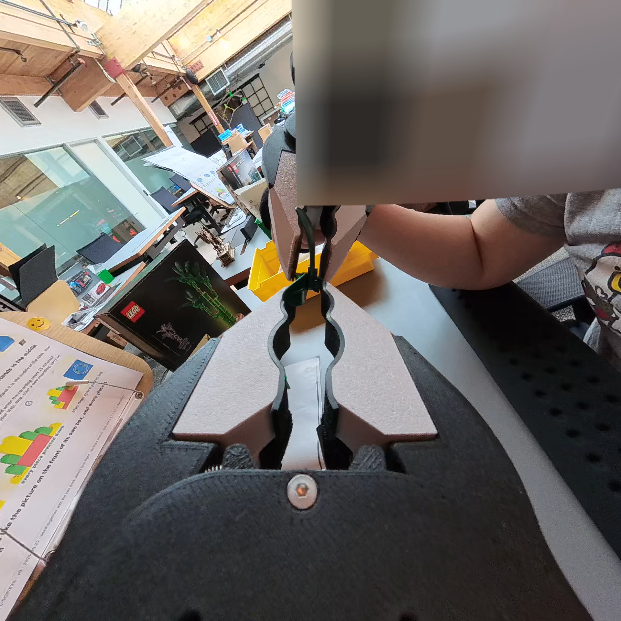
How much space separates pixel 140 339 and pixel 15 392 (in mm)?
148

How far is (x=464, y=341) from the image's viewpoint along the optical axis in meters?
0.38

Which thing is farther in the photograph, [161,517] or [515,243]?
[515,243]

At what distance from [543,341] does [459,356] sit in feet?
0.30

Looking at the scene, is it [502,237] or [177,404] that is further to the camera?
[502,237]

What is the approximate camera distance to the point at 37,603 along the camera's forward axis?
4.1 cm

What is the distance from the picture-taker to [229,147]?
13.572ft

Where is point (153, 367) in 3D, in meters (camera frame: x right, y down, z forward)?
(-1.360, 0.492, 2.256)

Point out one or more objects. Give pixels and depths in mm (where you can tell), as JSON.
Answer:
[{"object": "black box", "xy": [168, 309], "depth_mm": 448}, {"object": "thin dark leaf", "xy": [307, 232], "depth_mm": 141}, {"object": "bare forearm", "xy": [453, 248], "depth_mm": 330}, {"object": "yellow bin", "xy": [268, 268]}, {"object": "printed sheet", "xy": [50, 420], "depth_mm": 343}]

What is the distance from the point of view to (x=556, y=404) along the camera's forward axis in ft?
0.86

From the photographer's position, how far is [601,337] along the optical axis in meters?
0.31

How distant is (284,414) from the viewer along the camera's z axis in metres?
0.08

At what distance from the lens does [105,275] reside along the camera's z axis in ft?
7.08

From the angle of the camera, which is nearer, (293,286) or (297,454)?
(293,286)

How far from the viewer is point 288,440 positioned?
0.39 metres

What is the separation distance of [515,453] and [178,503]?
1.117 ft

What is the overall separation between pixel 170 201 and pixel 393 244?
4864 mm

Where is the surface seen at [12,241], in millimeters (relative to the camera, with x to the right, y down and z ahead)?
(-4035, -936, 3531)
